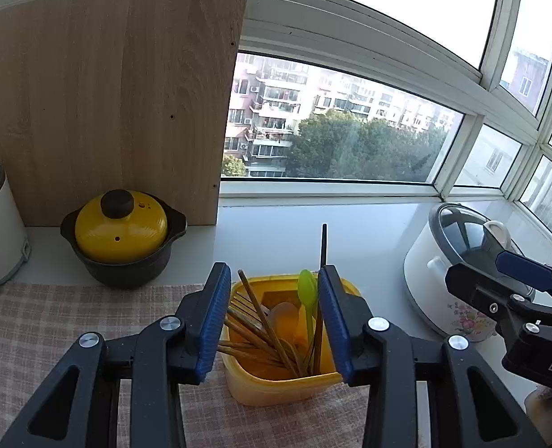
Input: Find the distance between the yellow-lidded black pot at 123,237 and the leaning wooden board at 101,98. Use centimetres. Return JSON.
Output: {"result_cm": 21.4}
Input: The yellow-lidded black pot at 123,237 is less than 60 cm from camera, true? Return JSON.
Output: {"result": true}
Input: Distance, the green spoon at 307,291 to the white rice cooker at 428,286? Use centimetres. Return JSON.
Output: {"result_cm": 25.4}
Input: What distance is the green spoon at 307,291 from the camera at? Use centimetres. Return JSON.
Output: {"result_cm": 27.4}
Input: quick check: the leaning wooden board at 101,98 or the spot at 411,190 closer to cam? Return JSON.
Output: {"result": "leaning wooden board at 101,98"}
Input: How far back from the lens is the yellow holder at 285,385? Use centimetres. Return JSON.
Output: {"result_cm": 19.1}
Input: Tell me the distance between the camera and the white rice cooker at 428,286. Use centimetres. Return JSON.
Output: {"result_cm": 39.9}
